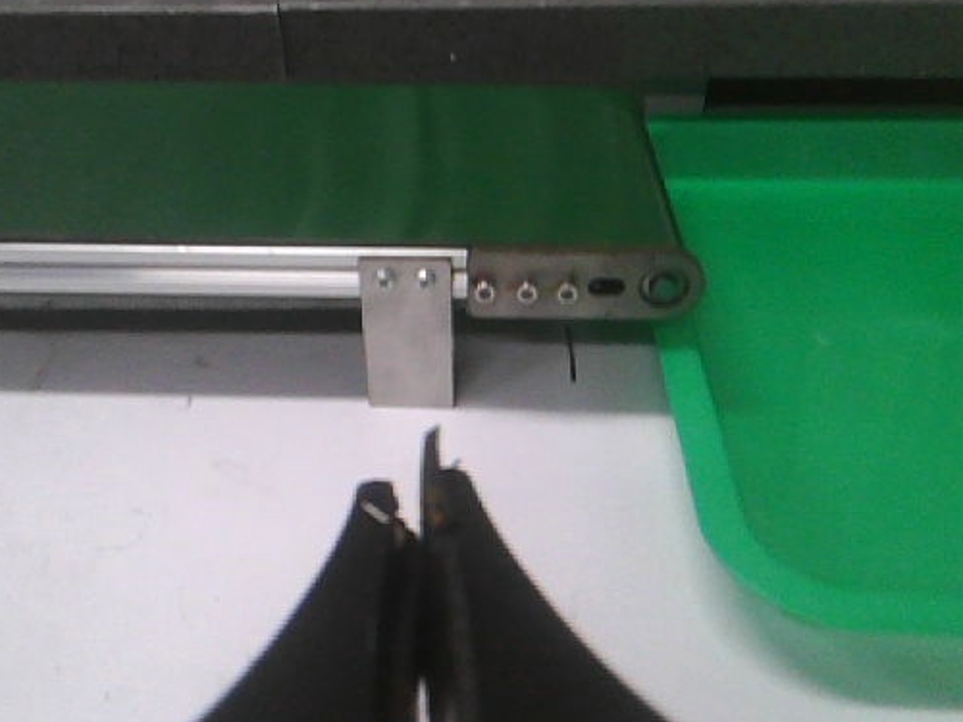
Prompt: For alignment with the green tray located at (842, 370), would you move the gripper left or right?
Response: Right

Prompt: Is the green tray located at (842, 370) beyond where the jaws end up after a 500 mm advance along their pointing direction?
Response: No

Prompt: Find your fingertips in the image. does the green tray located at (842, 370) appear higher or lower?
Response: Higher

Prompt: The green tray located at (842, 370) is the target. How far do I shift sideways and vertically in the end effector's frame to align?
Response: 171 mm right; 92 mm down

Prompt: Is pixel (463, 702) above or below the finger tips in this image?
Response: Below

